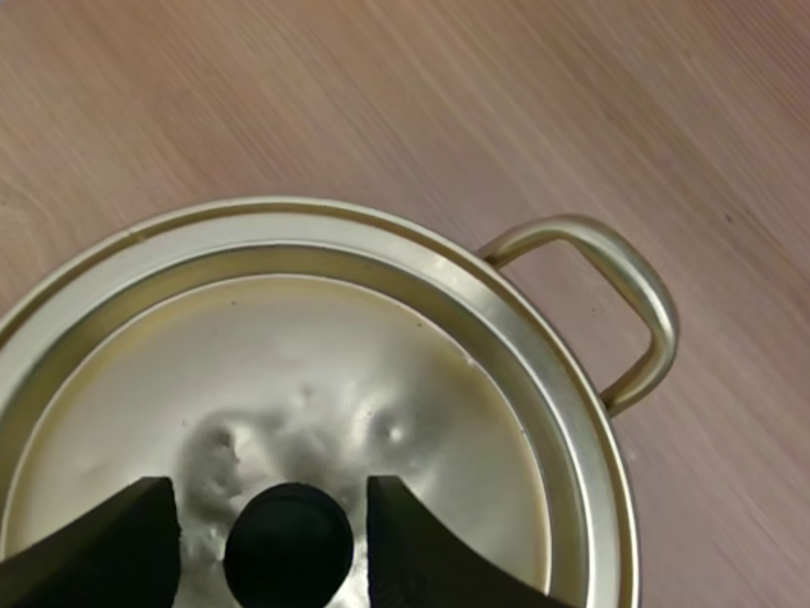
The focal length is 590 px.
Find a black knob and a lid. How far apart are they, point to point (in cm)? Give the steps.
Black knob: at (289, 552), depth ≈ 11.8 cm
Lid: at (295, 354), depth ≈ 15.3 cm
Difference in the image plane ≈ 3.9 cm
Depth difference = 15.3 − 11.8 = 3.5 cm
Distance = √(difference in the image plane² + depth difference²) = √(3.9² + 3.5²) = 5.2 cm
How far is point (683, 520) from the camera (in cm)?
22.5
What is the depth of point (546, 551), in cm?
15.0
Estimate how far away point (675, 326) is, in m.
0.237
